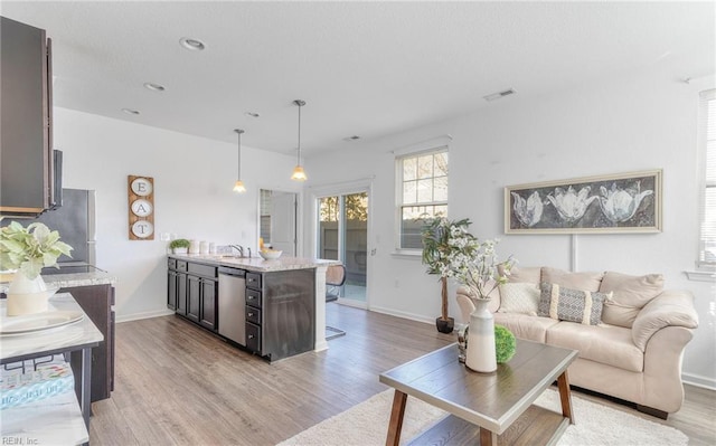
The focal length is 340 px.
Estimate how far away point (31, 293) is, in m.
1.392
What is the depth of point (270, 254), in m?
3.936
